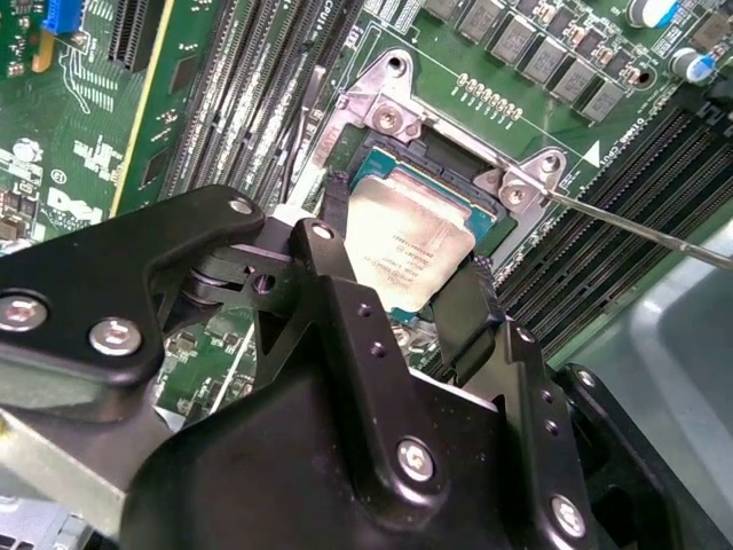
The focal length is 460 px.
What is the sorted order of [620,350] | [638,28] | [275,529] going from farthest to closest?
[620,350], [638,28], [275,529]

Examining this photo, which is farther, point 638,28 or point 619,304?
point 619,304

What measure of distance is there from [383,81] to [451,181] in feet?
0.121

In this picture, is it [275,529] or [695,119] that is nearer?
[275,529]

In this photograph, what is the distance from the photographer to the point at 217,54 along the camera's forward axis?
126 millimetres

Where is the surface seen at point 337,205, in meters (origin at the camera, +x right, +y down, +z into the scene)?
(-0.008, -0.019, 0.127)

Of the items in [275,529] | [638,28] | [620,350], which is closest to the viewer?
[275,529]

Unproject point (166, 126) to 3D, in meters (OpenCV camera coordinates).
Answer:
(-0.055, -0.041, 0.125)

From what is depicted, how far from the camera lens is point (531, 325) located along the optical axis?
0.175 m

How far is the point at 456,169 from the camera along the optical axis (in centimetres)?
14.4

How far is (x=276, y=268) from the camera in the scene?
103 millimetres

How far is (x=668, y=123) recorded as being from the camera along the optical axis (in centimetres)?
12.8

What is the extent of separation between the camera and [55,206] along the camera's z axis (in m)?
0.161

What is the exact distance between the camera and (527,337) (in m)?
0.118

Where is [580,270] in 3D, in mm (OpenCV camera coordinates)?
(76, -1, 161)

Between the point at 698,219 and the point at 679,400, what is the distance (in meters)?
0.058

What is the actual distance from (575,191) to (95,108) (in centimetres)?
15.4

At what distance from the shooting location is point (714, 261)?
0.288 feet

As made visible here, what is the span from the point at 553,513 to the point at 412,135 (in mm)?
105

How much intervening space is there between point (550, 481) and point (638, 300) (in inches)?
4.78

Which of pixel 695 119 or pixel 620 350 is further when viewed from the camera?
pixel 620 350

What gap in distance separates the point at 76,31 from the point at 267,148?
0.202 ft

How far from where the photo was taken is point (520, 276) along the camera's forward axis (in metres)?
0.163
